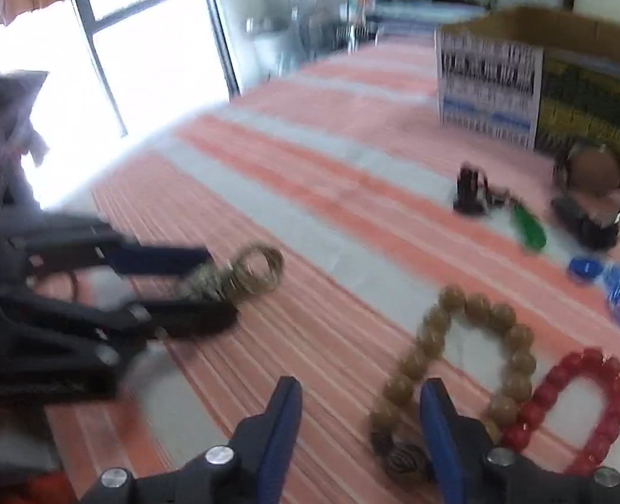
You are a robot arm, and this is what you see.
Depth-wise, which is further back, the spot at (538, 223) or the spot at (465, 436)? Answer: The spot at (538, 223).
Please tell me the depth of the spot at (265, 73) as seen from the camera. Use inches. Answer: 113.5 inches.
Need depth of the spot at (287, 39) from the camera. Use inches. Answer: 101.1 inches.
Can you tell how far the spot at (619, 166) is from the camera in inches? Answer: 6.0 inches.
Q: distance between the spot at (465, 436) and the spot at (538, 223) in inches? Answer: 5.4 inches.
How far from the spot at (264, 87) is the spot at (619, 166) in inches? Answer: 16.0 inches.
